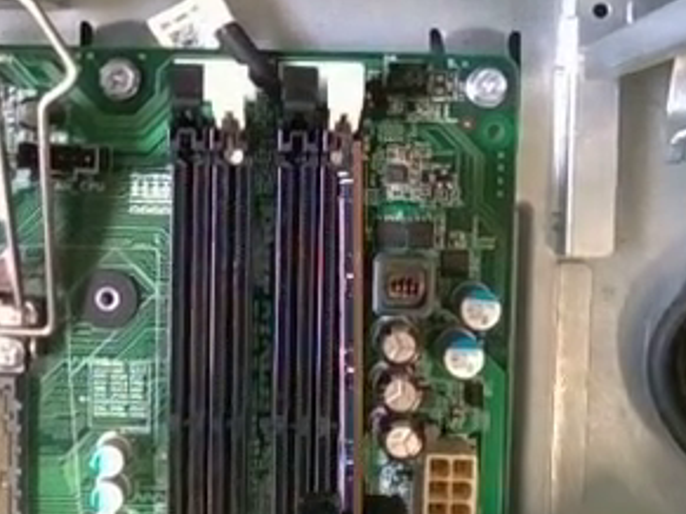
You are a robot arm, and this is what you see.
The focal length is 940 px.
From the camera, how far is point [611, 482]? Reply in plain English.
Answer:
The depth is 206 mm.
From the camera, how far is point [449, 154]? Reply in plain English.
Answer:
The depth is 184 mm.
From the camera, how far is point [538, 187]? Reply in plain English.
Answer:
The depth is 194 mm.
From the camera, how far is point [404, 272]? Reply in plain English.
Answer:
The depth is 179 mm.
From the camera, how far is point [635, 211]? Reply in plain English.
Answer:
The depth is 202 mm.
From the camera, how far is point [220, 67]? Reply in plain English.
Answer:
The depth is 167 mm.
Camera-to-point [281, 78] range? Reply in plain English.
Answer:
Approximately 166 mm.
